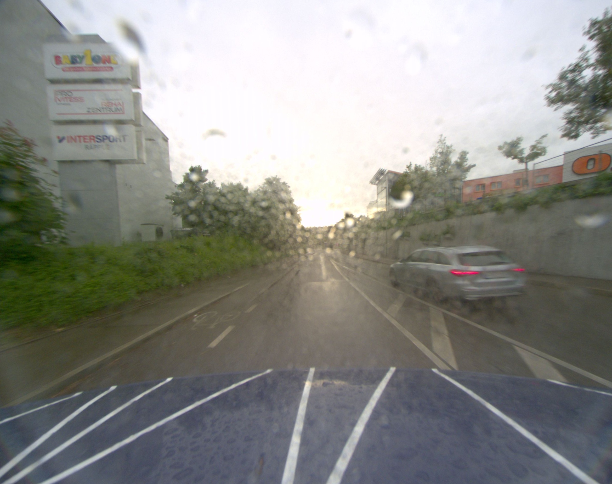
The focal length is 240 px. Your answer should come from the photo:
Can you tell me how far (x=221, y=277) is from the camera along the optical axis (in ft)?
39.5

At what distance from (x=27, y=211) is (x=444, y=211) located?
1993cm

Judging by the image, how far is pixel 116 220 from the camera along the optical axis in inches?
383

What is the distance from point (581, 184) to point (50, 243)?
15.9 m

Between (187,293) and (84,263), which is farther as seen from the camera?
(187,293)

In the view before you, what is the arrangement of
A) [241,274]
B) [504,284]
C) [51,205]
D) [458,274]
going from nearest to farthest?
[504,284], [458,274], [51,205], [241,274]

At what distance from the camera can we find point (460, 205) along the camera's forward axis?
50.9 feet

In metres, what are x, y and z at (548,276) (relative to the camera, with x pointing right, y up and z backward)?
(4.11, -0.59, -3.89)

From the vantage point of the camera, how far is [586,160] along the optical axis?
25.9m

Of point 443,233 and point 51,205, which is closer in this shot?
point 51,205

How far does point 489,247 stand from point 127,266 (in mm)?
15186

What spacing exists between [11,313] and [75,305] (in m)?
0.85

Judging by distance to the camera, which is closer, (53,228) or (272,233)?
(53,228)

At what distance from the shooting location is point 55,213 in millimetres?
5337

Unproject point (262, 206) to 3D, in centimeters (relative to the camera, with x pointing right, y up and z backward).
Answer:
(-571, 460, -3154)

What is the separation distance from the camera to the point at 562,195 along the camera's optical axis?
28.0 feet

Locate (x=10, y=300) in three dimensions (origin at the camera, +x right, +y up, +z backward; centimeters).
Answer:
(-531, -106, -442)

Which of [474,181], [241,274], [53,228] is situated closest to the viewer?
[53,228]

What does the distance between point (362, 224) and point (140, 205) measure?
1630 inches

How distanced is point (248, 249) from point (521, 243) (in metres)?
17.7

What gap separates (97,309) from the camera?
17.6ft

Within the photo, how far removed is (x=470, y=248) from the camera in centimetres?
1289

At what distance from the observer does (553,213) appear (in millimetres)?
8617
